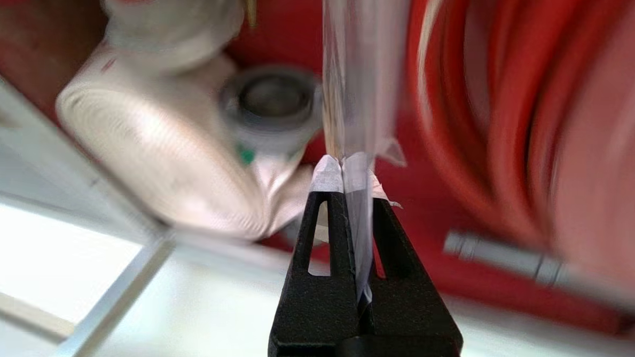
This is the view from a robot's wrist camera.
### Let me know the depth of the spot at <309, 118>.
approx. 31.8 cm

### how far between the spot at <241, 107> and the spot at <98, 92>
approx. 11.8 cm

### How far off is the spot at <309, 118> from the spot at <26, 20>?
approx. 27.0 cm

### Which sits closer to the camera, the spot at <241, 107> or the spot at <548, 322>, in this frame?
the spot at <241, 107>

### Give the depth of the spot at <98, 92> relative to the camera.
approx. 28.6 cm

